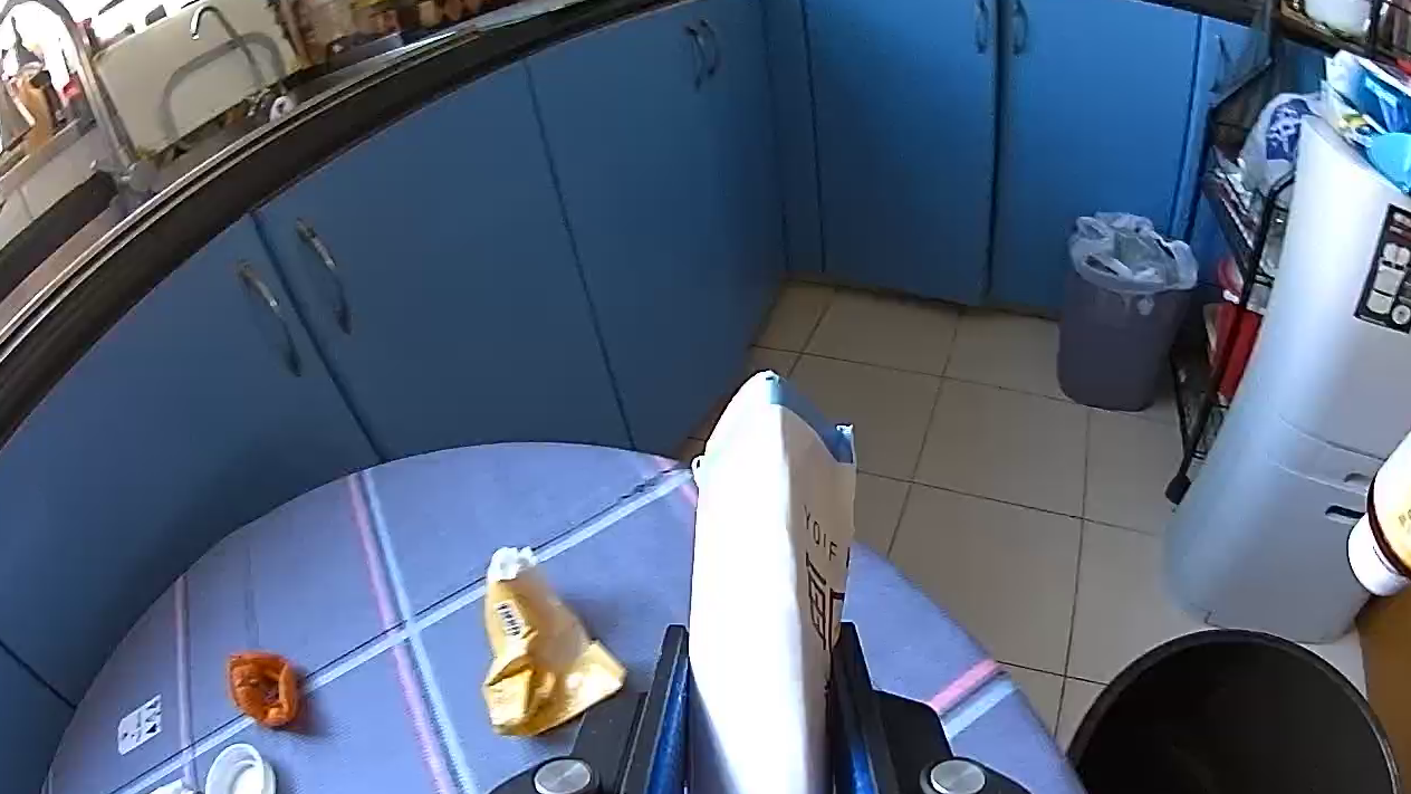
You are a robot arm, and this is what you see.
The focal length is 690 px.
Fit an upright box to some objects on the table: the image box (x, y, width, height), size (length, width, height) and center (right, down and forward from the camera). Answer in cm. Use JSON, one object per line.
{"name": "yellow crumpled wrapper", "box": [482, 547, 143, 189], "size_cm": [5.8, 5.3, 3.6], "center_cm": [-7.2, 9.7, 25.6]}

